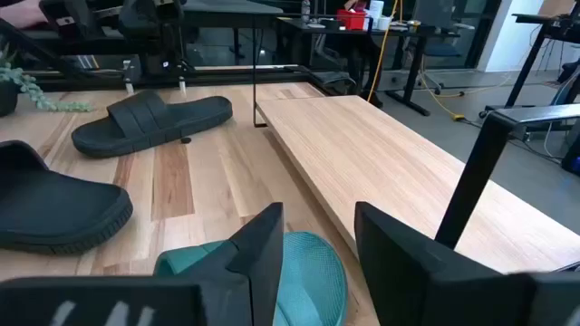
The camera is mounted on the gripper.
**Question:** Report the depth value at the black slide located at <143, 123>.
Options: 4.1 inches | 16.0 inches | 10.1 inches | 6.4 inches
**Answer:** 16.0 inches

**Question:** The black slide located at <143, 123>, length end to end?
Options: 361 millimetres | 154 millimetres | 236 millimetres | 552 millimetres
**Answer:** 236 millimetres

